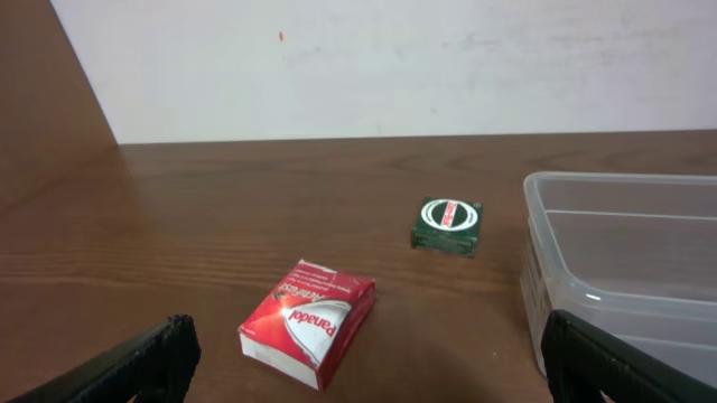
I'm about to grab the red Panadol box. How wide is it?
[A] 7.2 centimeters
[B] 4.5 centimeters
[A] 7.2 centimeters
